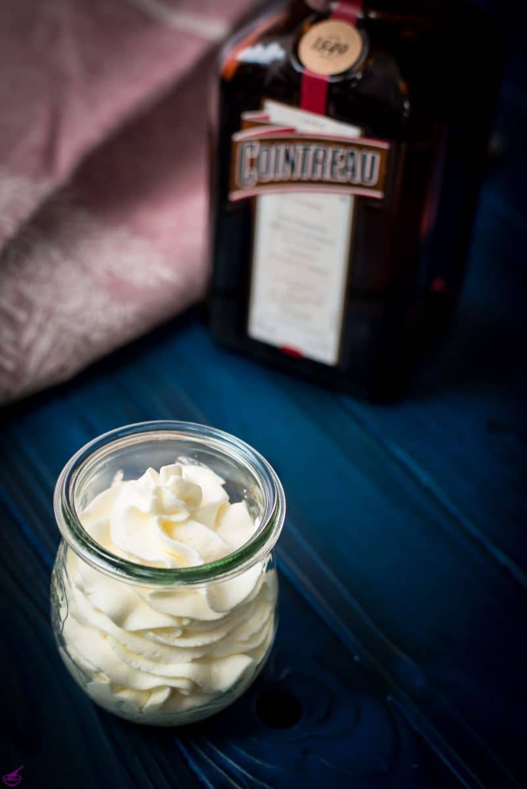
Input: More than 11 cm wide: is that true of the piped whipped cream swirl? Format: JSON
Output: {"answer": false}
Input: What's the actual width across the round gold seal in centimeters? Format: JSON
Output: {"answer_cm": 2.6}
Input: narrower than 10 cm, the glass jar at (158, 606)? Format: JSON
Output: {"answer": true}
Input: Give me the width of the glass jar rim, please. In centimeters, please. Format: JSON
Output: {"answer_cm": 7.3}
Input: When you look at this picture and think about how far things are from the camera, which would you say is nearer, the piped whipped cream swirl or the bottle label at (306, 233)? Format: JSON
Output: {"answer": "piped whipped cream swirl"}
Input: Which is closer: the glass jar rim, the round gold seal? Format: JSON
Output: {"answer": "glass jar rim"}
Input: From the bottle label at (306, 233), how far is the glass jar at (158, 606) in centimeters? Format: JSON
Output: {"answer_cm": 22.2}
